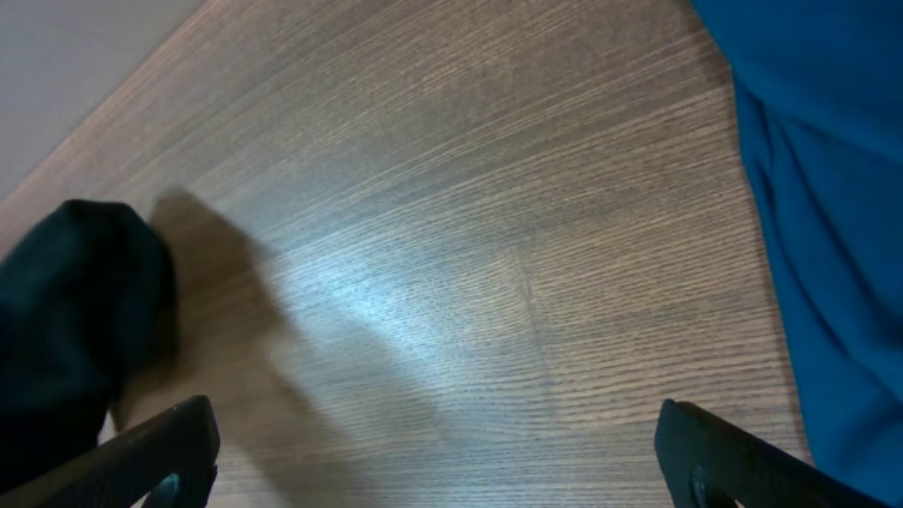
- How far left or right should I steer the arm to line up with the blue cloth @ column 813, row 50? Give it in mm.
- right 140 millimeters
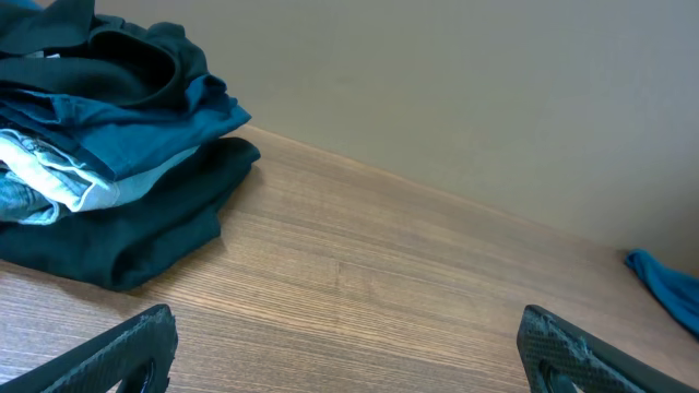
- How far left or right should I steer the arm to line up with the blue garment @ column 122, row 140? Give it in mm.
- left 168 millimeters
